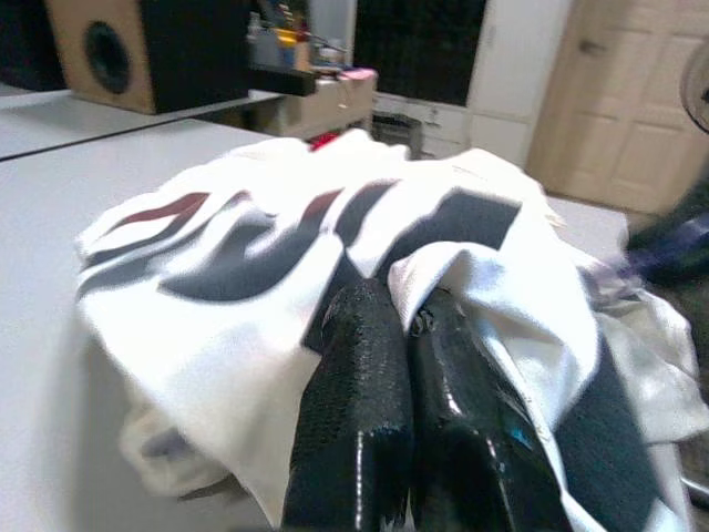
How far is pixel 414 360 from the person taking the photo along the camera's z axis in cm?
6.9

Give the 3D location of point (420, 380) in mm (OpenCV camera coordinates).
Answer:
(9, 17, 65)

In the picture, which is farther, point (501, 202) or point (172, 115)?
point (172, 115)

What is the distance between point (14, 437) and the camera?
21.4 centimetres

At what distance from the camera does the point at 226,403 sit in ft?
0.361

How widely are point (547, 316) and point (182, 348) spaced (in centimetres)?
9.2

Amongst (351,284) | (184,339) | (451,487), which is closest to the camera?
(451,487)

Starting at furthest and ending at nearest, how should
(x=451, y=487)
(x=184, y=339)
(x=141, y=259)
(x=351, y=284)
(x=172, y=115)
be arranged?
(x=172, y=115)
(x=141, y=259)
(x=184, y=339)
(x=351, y=284)
(x=451, y=487)

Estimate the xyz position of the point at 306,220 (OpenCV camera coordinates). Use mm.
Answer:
(-18, -15, 154)

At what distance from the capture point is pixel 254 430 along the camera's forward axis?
107mm

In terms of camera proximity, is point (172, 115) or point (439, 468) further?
point (172, 115)

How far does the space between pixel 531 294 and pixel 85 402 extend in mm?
232

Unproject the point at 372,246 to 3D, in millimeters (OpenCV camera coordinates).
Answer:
(3, -5, 122)

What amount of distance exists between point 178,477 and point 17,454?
0.261 feet

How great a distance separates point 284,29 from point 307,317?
3.716ft

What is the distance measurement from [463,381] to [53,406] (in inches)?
9.71

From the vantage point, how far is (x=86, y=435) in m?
0.215

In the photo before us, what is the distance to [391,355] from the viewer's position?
0.066 m

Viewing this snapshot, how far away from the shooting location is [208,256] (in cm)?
16.5

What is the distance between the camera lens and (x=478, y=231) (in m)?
0.119

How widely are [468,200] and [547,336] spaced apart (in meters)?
0.050

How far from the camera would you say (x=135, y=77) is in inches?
31.07

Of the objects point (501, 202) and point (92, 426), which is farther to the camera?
point (92, 426)
